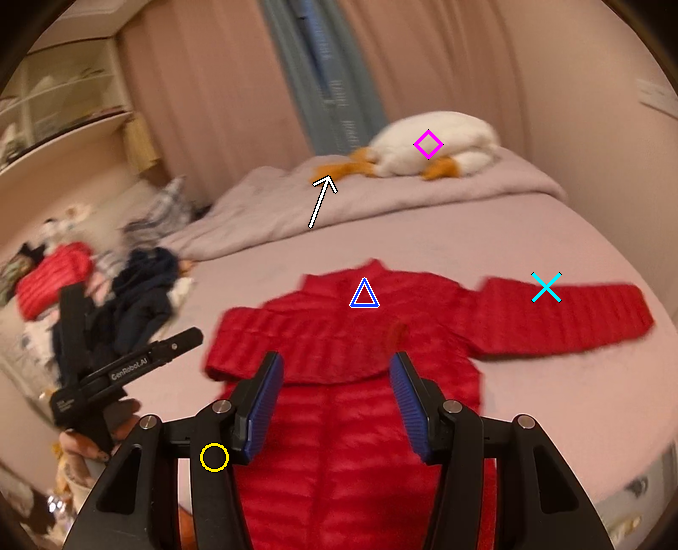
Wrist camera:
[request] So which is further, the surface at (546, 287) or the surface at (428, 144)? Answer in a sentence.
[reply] In this photo, of the surface at (546, 287) and the surface at (428, 144), the more distant one is the surface at (428, 144).
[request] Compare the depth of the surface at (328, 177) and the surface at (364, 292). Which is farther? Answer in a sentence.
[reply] Of the pair the surface at (328, 177) and the surface at (364, 292), the one farther out is the surface at (328, 177).
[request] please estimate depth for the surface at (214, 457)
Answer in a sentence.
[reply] Along the camera's viewing axis, the surface at (214, 457) is 51 mm out.
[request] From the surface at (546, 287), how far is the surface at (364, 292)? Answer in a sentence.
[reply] The distance separating the surface at (546, 287) and the surface at (364, 292) is roughly 348 mm.
